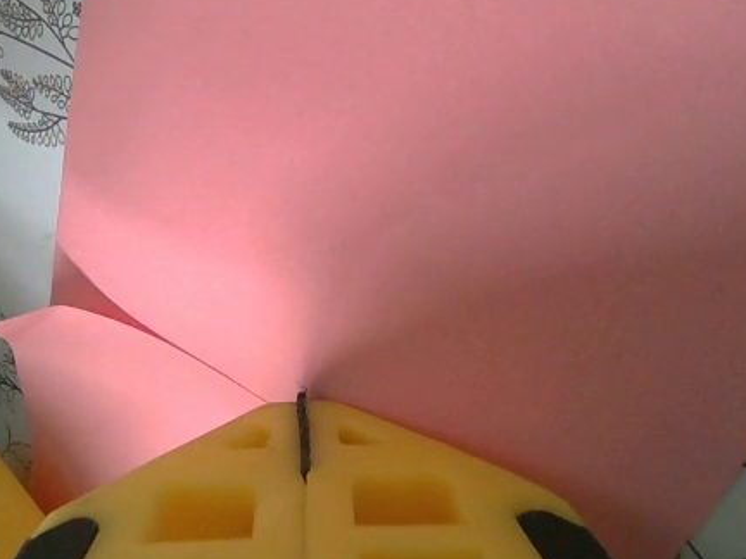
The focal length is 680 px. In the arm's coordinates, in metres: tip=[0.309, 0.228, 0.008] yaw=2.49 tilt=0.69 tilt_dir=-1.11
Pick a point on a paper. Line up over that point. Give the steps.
Paper: pixel (467, 78)
Going straight down, the gripper lands at: (312, 433)
Gap right in the image ≈ 0.023 m
Gap up in the image ≈ 0.049 m
Image right, in the arm's axes = (cos(yaw), sin(yaw)) = (cos(2.49), sin(2.49)) = (-0.795, 0.606)
Image up, in the arm's axes = (-sin(yaw), cos(yaw)) = (-0.606, -0.795)
Move = gap right × image right + gap up × image up = 0.023 × (-0.795, 0.606) + 0.049 × (-0.606, -0.795) = (-0.048, -0.025) m
New position = tip + move = (0.309, 0.228) + (-0.048, -0.025) = (0.261, 0.203) m
Distance to move = √((-0.048)² + (-0.025)²) = 0.054 m
Already lined up (within 0.02 m)? 0.054 ≥ 0.02, so no
